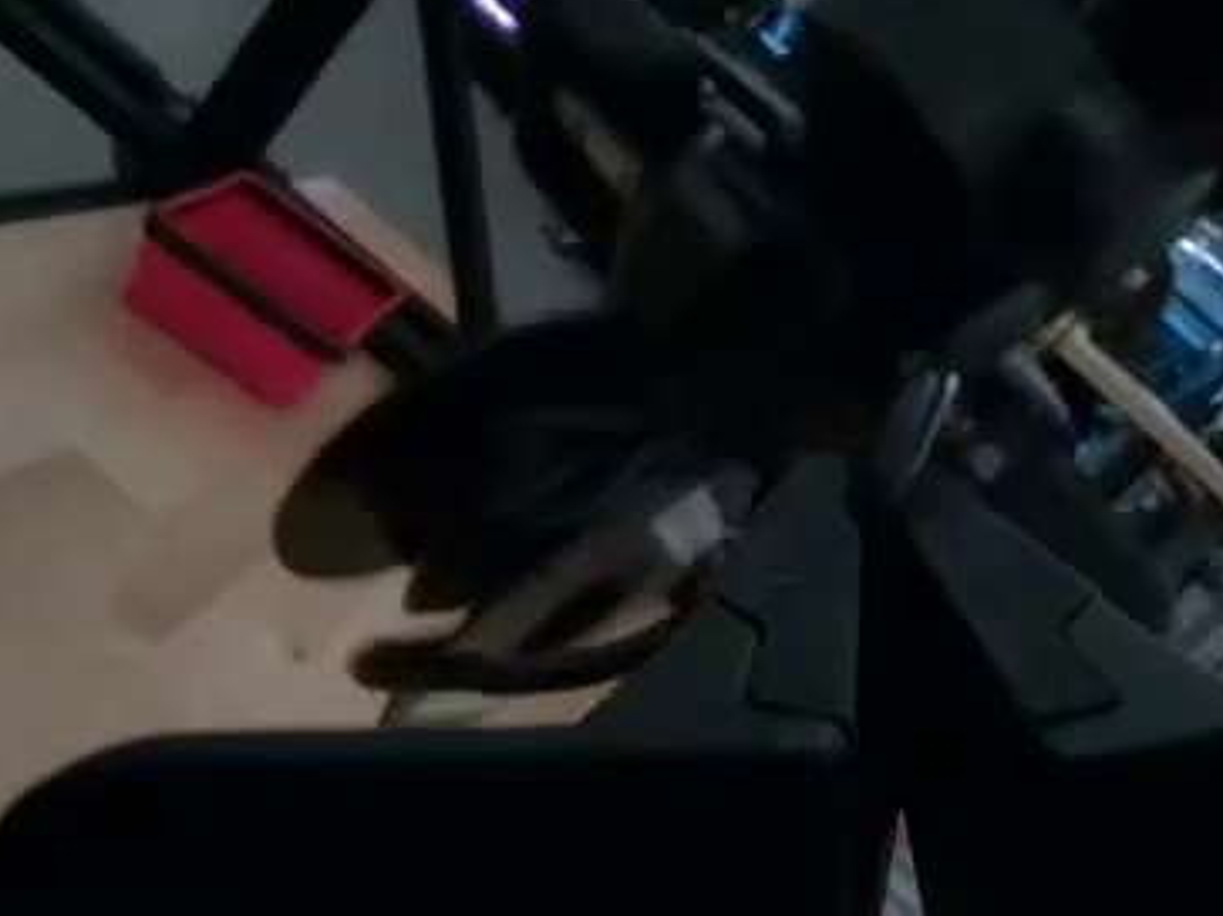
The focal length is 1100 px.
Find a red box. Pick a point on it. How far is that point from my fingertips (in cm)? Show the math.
Where the fingertips would meet: at (867, 502), depth ≈ 10.9 cm
Red box: at (261, 287), depth ≈ 52.3 cm
Ahead = object depth - fingertip depth = 52.3 - 10.9 = 41.4 cm
Right of the fingertips ≈ -25.0 cm
Down from the fingertips ≈ -3.2 cm
Distance = sqrt(ahead^2 + right^2 + down^2) = sqrt(41.4^2 + (-25.0)^2 + (-3.2)^2) = 48.5 cm
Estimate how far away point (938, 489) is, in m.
0.09
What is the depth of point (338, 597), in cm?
46.4
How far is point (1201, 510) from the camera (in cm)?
268.2
